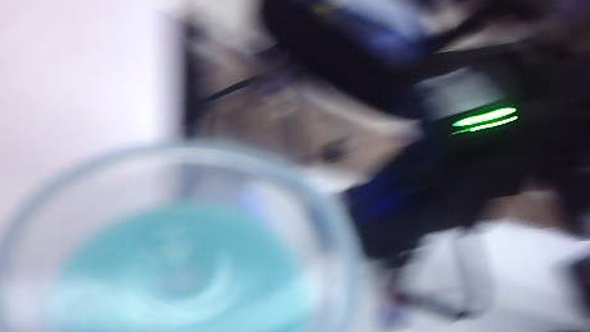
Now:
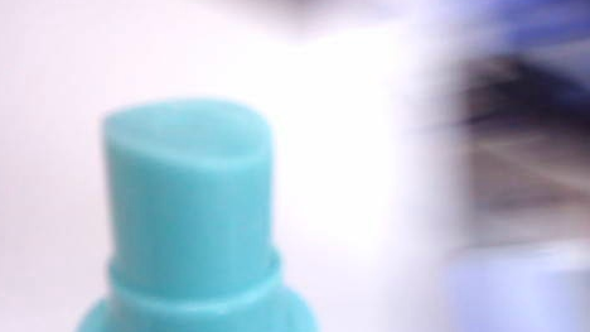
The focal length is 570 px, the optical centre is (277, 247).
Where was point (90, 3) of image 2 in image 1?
out of view
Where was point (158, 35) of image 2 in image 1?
out of view
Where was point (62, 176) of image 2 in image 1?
out of view
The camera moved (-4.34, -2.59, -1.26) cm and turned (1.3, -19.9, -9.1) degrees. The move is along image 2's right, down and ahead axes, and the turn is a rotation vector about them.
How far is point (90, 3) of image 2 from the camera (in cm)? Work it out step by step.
Match in image 1: out of view, so can't triangulate
Depth ≈ 32.2 cm
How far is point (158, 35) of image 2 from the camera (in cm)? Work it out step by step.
Match in image 1: out of view, so can't triangulate
Depth ≈ 33.0 cm
